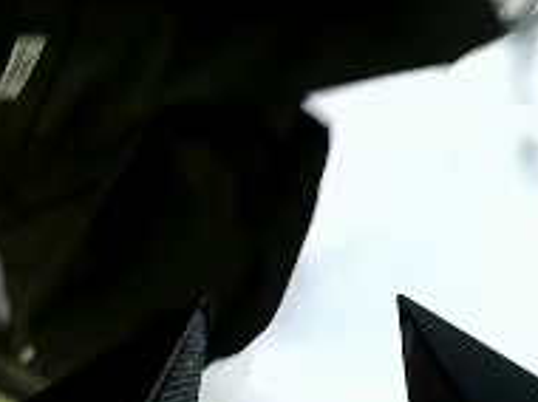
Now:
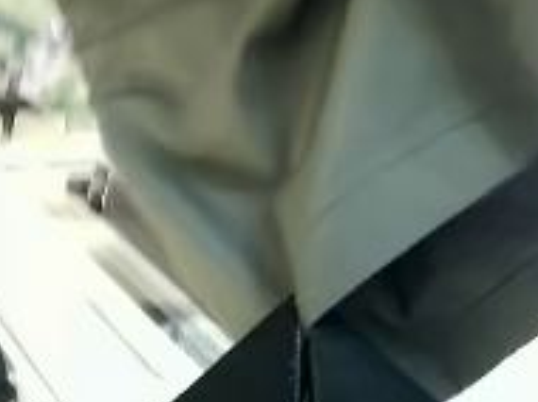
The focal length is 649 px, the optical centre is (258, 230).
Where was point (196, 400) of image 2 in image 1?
on the gripper
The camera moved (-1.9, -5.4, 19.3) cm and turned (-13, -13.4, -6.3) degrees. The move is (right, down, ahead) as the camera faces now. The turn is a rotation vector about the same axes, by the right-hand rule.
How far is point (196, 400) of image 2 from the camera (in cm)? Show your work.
In image 1: it moves with the camera, so can't triangulate
Estimated depth ≈ 11.0 cm
